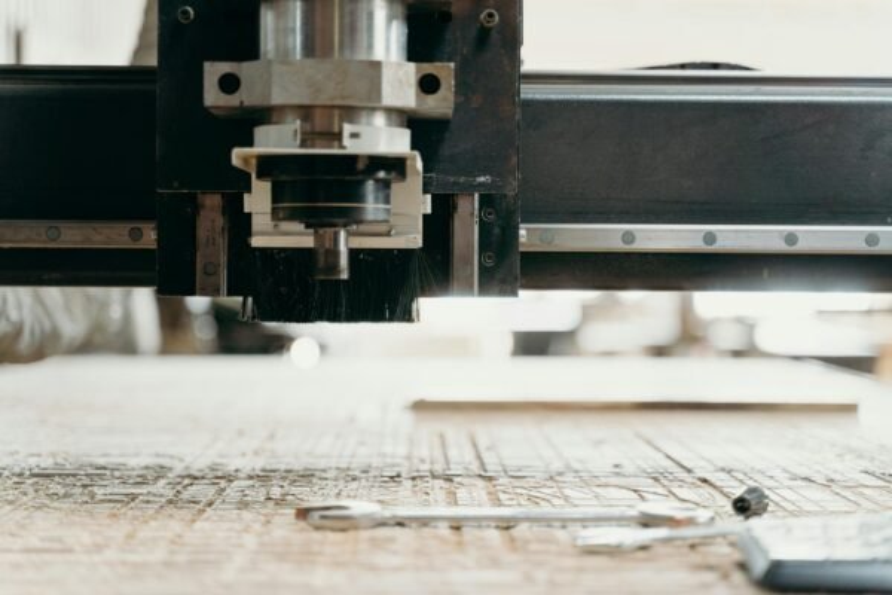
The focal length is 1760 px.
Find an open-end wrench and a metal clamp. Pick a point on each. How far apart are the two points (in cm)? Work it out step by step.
Open-end wrench: at (495, 515), depth ≈ 101.2 cm
Metal clamp: at (332, 85), depth ≈ 99.8 cm
Gap in the image plane ≈ 26.3 cm
Depth gap = 101.2 - 99.8 = 1.4 cm
Distance = √(gap in the image plane² + depth gap²) = √(26.3² + 1.4²) = 26.3 cm
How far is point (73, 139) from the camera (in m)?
1.196
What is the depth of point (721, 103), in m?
1.198
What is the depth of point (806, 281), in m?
1.245
